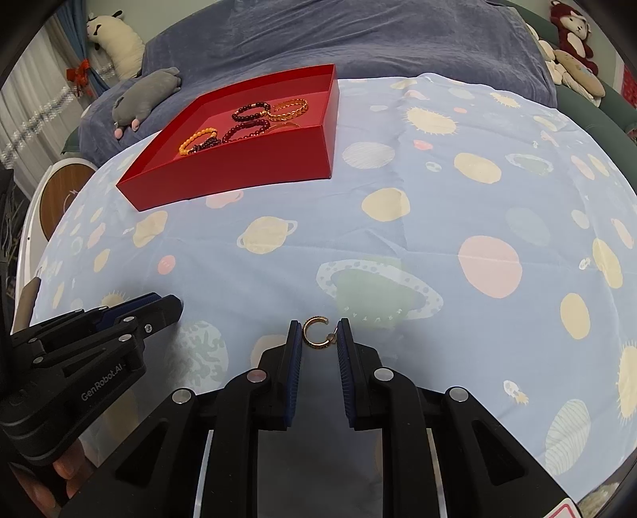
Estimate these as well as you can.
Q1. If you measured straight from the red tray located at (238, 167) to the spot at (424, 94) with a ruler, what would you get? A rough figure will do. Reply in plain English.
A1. The red tray located at (238, 167) and the spot at (424, 94) are 11 in apart.

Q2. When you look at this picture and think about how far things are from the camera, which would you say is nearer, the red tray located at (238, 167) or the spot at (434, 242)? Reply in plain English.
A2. Comparing the red tray located at (238, 167) with the spot at (434, 242), the nearer to the camera is the spot at (434, 242).

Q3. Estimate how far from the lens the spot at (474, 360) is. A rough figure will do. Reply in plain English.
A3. Relative to the camera, the spot at (474, 360) sits at a depth of 4 in.

